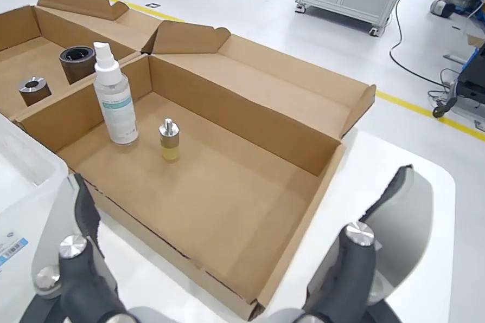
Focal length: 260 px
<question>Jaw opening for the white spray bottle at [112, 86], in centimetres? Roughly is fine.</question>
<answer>Something like 4 cm.</answer>
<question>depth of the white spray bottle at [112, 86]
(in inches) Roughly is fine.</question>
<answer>Depth: 12 in.</answer>
